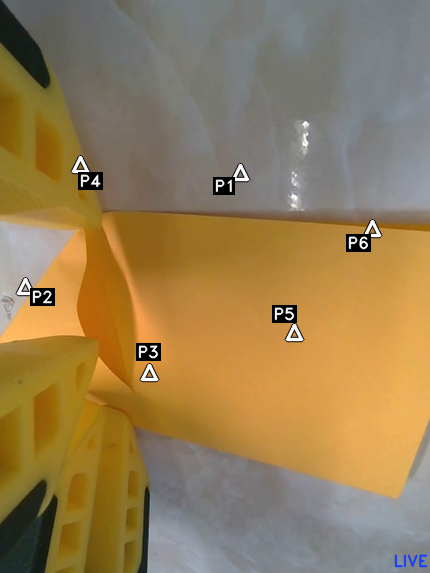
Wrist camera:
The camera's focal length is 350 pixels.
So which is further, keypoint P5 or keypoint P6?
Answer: keypoint P5
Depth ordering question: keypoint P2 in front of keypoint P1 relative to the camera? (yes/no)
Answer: No
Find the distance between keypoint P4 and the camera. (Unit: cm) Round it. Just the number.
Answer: 8
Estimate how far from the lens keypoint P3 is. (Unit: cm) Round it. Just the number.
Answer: 13
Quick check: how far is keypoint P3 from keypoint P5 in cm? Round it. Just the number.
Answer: 6
